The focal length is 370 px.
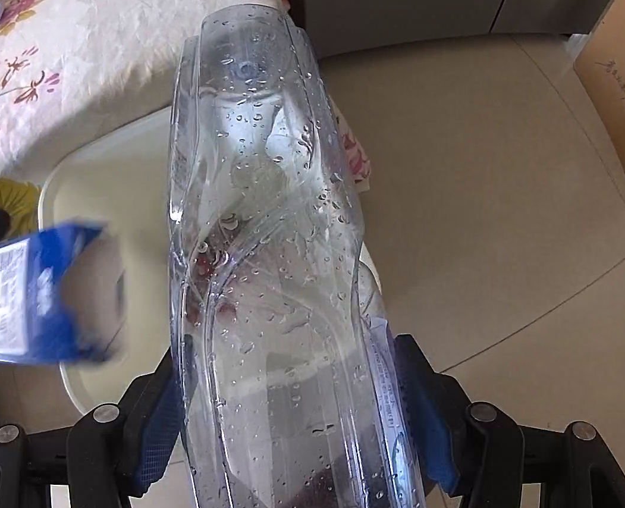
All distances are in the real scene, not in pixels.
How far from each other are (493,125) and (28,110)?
2.205ft

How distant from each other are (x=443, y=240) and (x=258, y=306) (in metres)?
0.461

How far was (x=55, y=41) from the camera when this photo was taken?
0.781 ft

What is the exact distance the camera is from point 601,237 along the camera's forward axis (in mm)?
522

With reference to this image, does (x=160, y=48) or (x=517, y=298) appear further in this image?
(x=517, y=298)

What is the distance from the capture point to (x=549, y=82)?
62.4cm

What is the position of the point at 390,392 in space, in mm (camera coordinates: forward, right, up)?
(92, 21, -37)

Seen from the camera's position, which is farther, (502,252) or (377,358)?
(502,252)

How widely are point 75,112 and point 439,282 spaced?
0.471 metres

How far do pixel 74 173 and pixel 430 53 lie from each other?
2.146 feet

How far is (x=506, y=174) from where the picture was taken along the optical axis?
54.7 cm

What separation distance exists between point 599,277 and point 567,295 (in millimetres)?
98

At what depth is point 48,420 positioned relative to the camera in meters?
0.420

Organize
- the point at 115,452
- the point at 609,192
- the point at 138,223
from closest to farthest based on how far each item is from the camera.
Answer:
the point at 115,452
the point at 138,223
the point at 609,192

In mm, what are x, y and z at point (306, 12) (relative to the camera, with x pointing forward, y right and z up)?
(446, -5, 347)

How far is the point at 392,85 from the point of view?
589 mm

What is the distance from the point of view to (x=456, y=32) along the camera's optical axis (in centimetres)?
57.5

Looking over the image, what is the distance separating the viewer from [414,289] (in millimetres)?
491

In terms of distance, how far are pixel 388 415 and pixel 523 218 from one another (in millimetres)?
554

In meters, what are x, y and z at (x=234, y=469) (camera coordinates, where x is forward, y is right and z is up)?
(0.078, -0.019, -0.054)

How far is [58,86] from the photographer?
216mm

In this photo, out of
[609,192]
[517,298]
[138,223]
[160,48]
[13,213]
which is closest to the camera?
[160,48]
